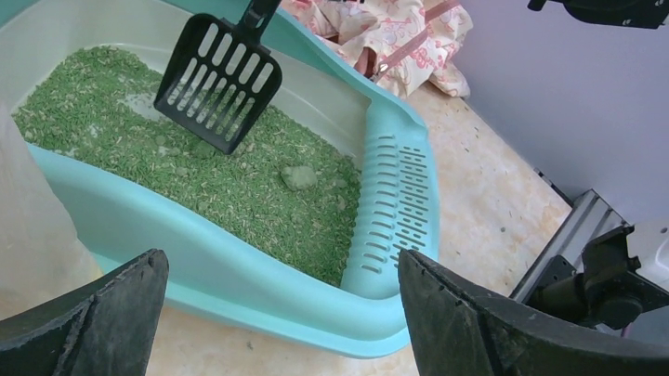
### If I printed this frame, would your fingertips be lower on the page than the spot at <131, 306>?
No.

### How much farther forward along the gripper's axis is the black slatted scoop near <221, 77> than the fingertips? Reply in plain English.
The black slatted scoop near <221, 77> is 26.3 centimeters ahead.

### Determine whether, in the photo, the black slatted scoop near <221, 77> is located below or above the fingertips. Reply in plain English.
In the photo, the black slatted scoop near <221, 77> is above the fingertips.

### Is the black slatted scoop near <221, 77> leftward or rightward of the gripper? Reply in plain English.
From what I can see, left.

